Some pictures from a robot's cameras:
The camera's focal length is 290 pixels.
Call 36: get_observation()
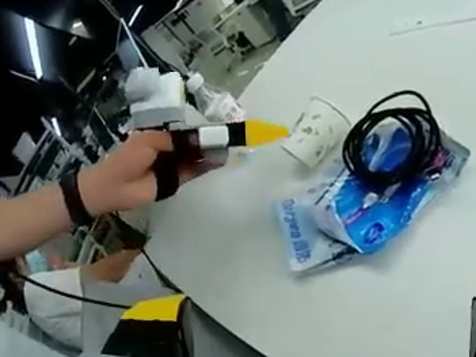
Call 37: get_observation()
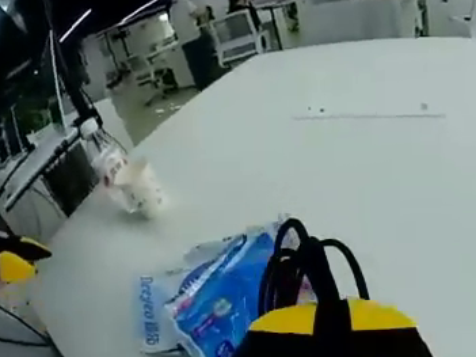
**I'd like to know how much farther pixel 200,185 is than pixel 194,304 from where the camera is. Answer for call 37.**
23.5 centimetres.

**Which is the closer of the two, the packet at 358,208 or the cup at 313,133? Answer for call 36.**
The packet.

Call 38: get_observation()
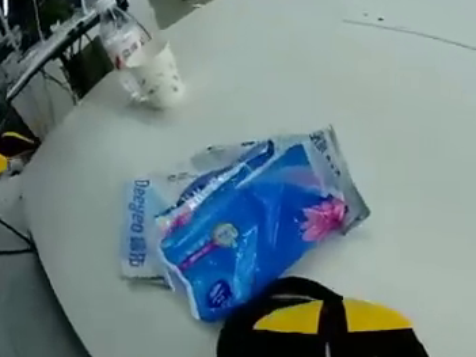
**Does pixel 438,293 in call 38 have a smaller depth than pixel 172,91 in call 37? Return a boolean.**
True

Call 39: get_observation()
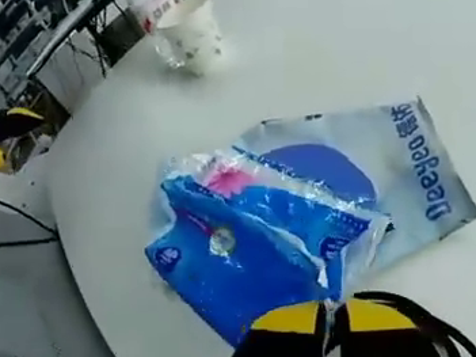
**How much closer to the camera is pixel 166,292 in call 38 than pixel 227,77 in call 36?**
417.6 centimetres.

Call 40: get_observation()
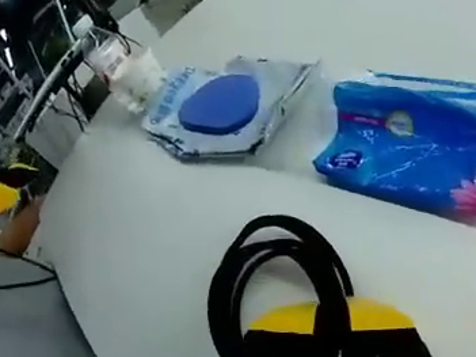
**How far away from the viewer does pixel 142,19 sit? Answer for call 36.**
471.5 centimetres.

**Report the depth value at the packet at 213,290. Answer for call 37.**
25.8 centimetres.

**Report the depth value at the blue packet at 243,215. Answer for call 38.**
20.7 centimetres.

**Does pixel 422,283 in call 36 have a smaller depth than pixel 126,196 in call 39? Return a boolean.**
True

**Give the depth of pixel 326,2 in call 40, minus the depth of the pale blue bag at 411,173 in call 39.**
18.8 centimetres.

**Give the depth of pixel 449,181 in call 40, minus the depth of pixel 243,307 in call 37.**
-11.6 centimetres.

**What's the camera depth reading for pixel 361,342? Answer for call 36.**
19.7 centimetres.

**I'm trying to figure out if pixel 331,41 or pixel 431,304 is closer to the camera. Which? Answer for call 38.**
Pixel 431,304.

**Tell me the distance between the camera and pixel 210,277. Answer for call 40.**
19.9 centimetres.

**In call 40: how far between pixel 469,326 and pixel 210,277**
16.8 centimetres.

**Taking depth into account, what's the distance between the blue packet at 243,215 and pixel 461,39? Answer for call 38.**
40.5 centimetres.

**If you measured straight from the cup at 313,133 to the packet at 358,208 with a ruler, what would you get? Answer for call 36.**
12.3 centimetres.

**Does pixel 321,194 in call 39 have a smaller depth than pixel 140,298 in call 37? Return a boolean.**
True

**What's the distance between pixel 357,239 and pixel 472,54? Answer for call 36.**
31.6 centimetres.

